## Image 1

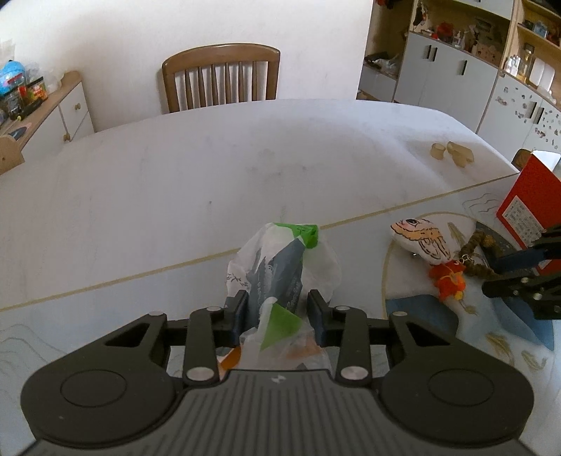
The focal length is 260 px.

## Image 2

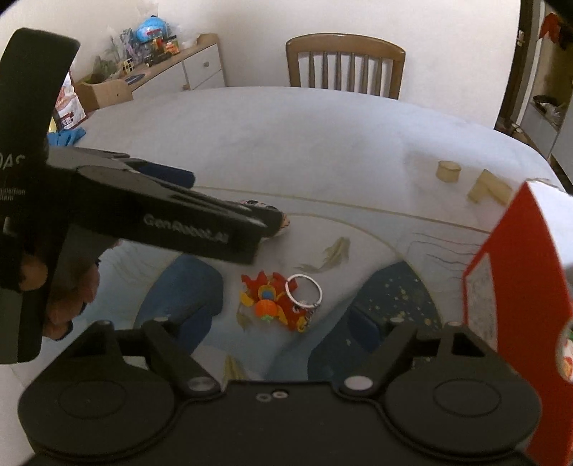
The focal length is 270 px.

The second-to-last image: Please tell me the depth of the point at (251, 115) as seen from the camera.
38.2 centimetres
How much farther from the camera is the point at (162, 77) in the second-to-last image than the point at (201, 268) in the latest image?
60.2 centimetres
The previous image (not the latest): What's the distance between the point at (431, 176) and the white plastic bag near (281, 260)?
29.6 centimetres
